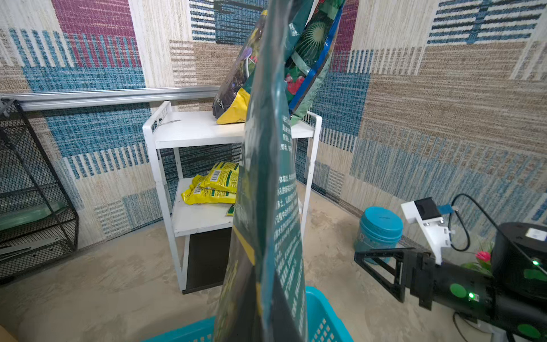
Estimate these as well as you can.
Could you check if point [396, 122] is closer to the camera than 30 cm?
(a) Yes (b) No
b
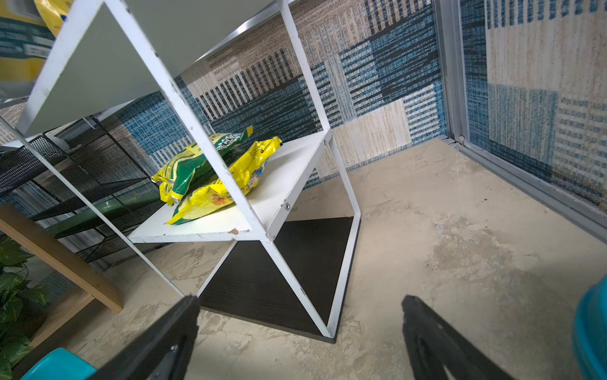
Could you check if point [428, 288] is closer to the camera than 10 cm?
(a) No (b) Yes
a
